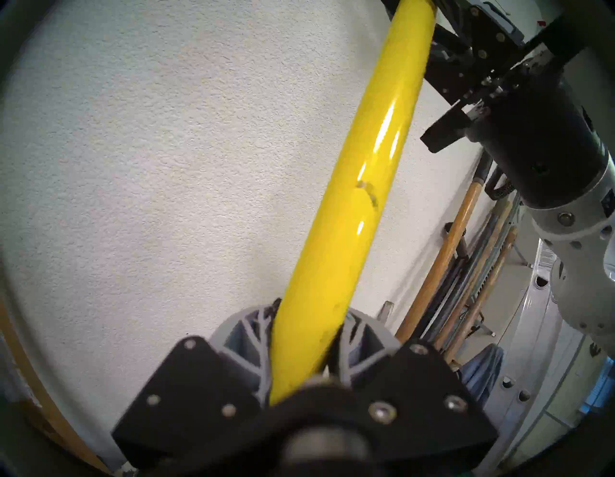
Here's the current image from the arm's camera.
farther target (the point at [508, 165], the point at [177, 88])	The point at [177, 88]
sensor-to-point at [251, 98] distance	0.261 meters
the point at [419, 59] distance to camera	0.109 meters
the point at [160, 164] depth (from camera)	0.233 meters
